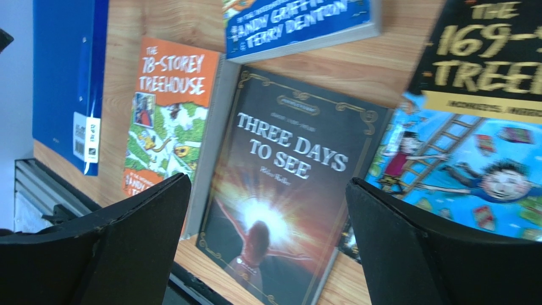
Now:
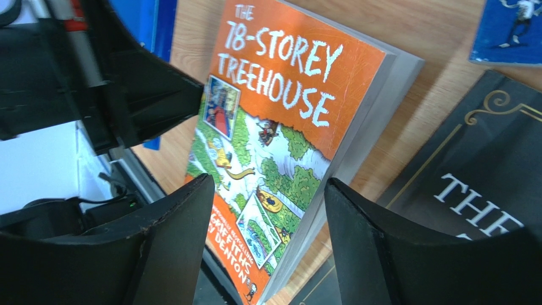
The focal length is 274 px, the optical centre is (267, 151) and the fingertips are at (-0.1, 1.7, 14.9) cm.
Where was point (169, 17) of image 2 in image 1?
[99, 76]
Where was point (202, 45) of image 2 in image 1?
[123, 89]
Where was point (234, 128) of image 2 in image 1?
[154, 119]
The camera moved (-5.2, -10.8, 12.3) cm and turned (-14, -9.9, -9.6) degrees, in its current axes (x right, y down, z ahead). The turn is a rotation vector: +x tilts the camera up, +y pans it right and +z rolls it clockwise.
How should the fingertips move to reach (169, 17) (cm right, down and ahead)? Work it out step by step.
Match in image 1: (99, 76)
Lens distortion: small
With the camera's turn undone = (99, 76) rotated by (14, 9.9, 9.6) degrees = (164, -17)
Parallax in y = -17 - 17 = -34 px
Pixels from centre = -17 - 151 = -168 px
Depth = (focal length · move down - pixels from centre · move ahead) / parallax = (274 · (-10.8) - (-168) · 12.3) / (-34) = (-2959.2 - (-2066.4)) / (-34) = -892.8 / (-34) = 26.3 cm
Right of the camera ≈ -9.5 cm
Down from the camera ≈ -13.0 cm
Offset = (right, down, depth) - fingertips = (-9.5, -13.0, 26.3) - (-0.1, 1.7, 14.9) = (-9.4, -14.7, 11.4) cm
Between the fingers? no
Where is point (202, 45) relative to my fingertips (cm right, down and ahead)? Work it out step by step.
Match in image 1: (123, 89)
Lens distortion: small
With the camera's turn undone = (123, 89) rotated by (14, 9.9, 9.6) degrees = (186, 0)
Parallax in y = 0 - 45 = -45 px
Pixels from centre = 0 - 151 = -151 px
Depth = (focal length · move down - pixels from centre · move ahead) / parallax = (274 · (-10.8) - (-151) · 12.3) / (-45) = (-2959.2 - (-1857.3)) / (-45) = -1101.9 / (-45) = 24.5 cm
Right of the camera = (x - centre x) · depth / focal length = (202 - 267) · 24.5 / 274 = -5.8 cm
Down from the camera = (y - centre y) · depth / focal length = (45 - 151) · 24.5 / 274 = -9.5 cm
Offset = (right, down, depth) - fingertips = (-5.8, -9.5, 24.5) - (-0.1, 1.7, 14.9) = (-5.7, -11.2, 9.6) cm
Between the fingers? no
